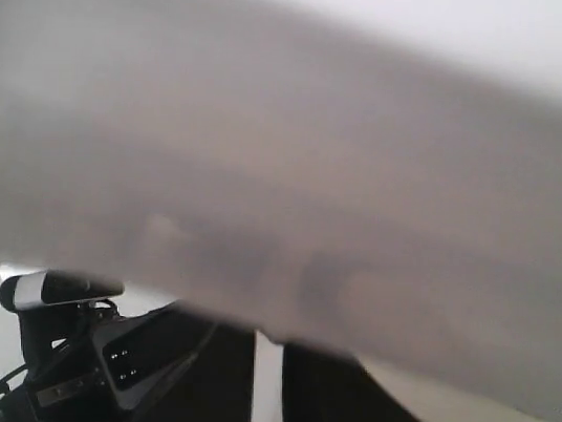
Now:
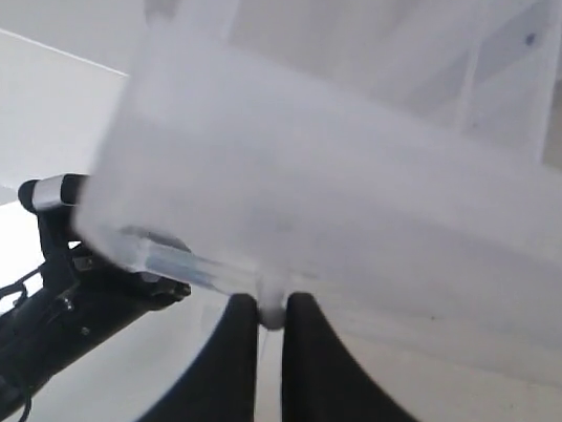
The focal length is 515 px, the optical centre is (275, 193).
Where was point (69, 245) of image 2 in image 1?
[53, 345]
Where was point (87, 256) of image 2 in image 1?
[55, 386]
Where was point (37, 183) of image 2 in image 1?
[19, 280]
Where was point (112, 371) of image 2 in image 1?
hidden
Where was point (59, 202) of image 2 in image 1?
[40, 302]
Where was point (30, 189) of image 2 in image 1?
[12, 288]
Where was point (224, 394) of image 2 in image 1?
on the gripper
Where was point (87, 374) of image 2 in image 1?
out of view
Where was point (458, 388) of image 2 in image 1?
out of view
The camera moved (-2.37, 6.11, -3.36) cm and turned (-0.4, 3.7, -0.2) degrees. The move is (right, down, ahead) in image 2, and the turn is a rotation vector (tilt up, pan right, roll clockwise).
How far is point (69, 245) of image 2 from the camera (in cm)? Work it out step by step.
In image 1: (53, 345)
Lens distortion: small
With the camera's turn undone = (53, 345) rotated by (0.4, -3.7, 0.2) degrees = (12, 345)
Parallax in y = 345 - 245 = 100 px
Pixels from centre = 345 - 193 = 152 px
Depth = (focal length * move down - pixels from centre * move ahead) / parallax = (515 * 6.11 - 152 * (-3.36)) / 100 = (3146.65 - (-510.72)) / 100 = 3657.37 / 100 = 36.6 cm
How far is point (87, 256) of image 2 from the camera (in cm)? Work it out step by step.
In image 1: (55, 386)
Lens distortion: small
With the camera's turn undone = (55, 386) rotated by (0.4, -3.7, 0.2) degrees = (14, 387)
Parallax in y = 387 - 256 = 131 px
Pixels from centre = 387 - 193 = 194 px
Depth = (focal length * move down - pixels from centre * move ahead) / parallax = (515 * 6.11 - 194 * (-3.36)) / 131 = (3146.65 - (-651.84)) / 131 = 3798.49 / 131 = 29.0 cm
